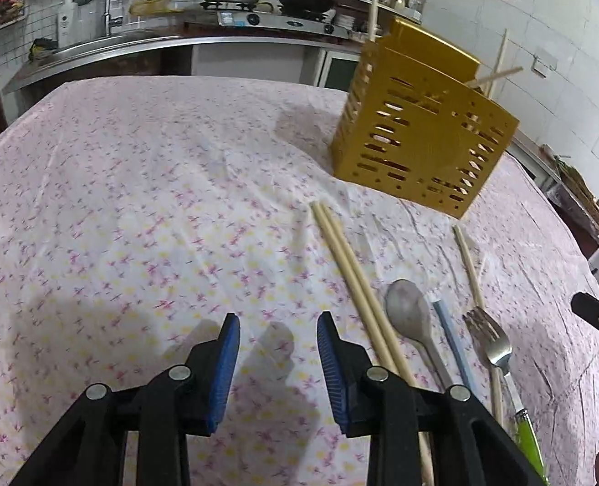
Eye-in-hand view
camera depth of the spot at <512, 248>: 26.9 centimetres
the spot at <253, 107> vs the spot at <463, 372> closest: The spot at <463, 372>
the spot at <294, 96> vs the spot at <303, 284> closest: The spot at <303, 284>
